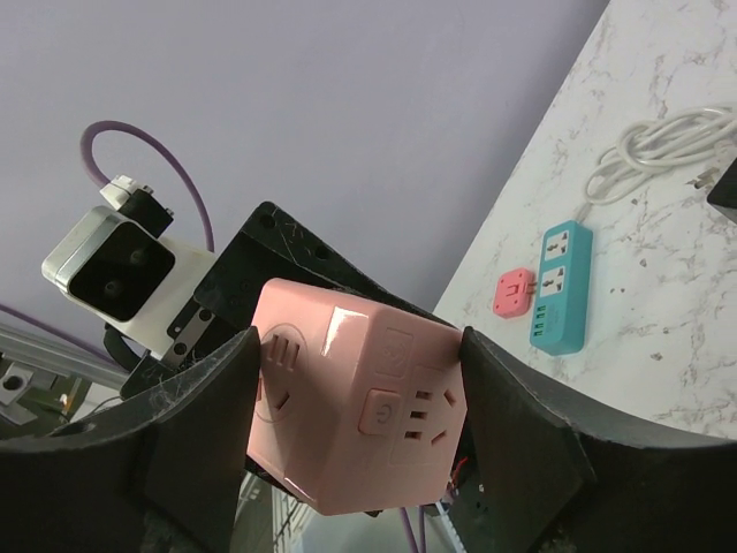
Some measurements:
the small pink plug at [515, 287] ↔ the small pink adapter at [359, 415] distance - 51.7 centimeters.
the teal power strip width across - 5.5 centimeters.
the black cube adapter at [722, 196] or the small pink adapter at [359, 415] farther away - The black cube adapter.
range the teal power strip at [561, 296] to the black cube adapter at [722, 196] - 18.3 centimeters.
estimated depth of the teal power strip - 49.9 centimeters.
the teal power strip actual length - 16.1 centimeters.
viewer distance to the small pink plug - 60.2 centimeters.
